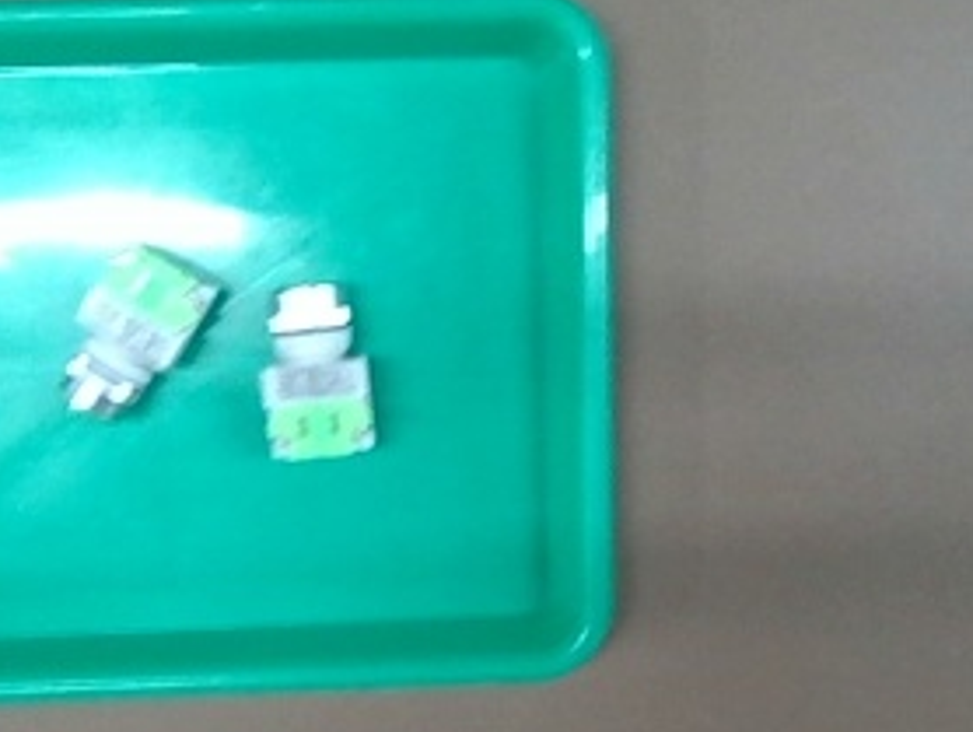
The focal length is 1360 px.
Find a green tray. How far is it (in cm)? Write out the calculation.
Location: (134, 33)
Opposite edges: (125, 0), (142, 693)
Span in pixels = sqrt((142 - 125)^2 + (693 - 0)^2) = 693 px
Physical span: about 25.1 cm
Distance from the camera = focal length * physical span / span in pixels = 1360 * 25.1 / 693 = 49.3 cm
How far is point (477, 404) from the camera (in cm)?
52.5
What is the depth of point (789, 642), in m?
0.552
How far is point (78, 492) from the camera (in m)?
0.524
